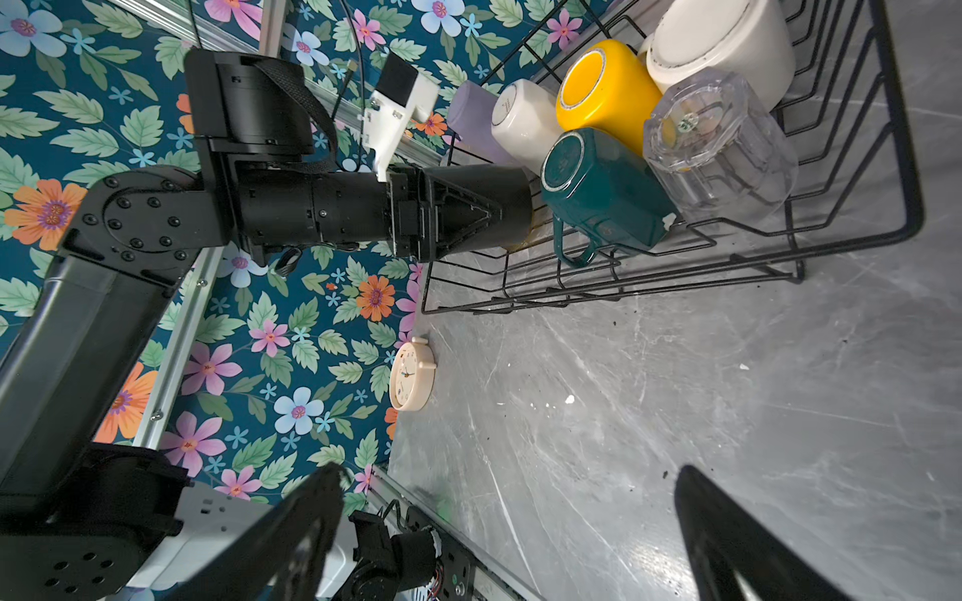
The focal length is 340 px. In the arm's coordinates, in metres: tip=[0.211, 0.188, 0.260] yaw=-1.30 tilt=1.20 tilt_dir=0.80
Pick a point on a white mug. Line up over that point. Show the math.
White mug: pixel (526, 130)
Where the gripper would land: (788, 473)
Gap right in the image ≈ -0.099 m
Gap up in the image ≈ 0.317 m
Image right, in the arm's axes = (cos(yaw), sin(yaw)) = (cos(-1.30), sin(-1.30)) = (0.267, -0.964)
Image up, in the arm's axes = (-sin(yaw), cos(yaw)) = (0.964, 0.267)
Move = gap right × image right + gap up × image up = -0.099 × (0.267, -0.964) + 0.317 × (0.964, 0.267) = (0.279, 0.180) m
New position = tip + move = (0.211, 0.188) + (0.279, 0.180) = (0.490, 0.368) m
Distance to move = √(0.279² + 0.180²) = 0.332 m
Already lined up (within 0.02 m)? 0.332 ≥ 0.02, so no
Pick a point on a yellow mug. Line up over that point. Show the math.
Yellow mug: pixel (609, 94)
Where the gripper would land: (788, 473)
Gap right in the image ≈ -0.001 m
Gap up in the image ≈ 0.264 m
Image right, in the arm's axes = (cos(yaw), sin(yaw)) = (cos(-1.30), sin(-1.30)) = (0.267, -0.964)
Image up, in the arm's axes = (-sin(yaw), cos(yaw)) = (0.964, 0.267)
Move = gap right × image right + gap up × image up = -0.001 × (0.267, -0.964) + 0.264 × (0.964, 0.267) = (0.254, 0.071) m
New position = tip + move = (0.211, 0.188) + (0.254, 0.071) = (0.465, 0.259) m
Distance to move = √(0.254² + 0.071²) = 0.264 m
Already lined up (within 0.02 m)? 0.264 ≥ 0.02, so no
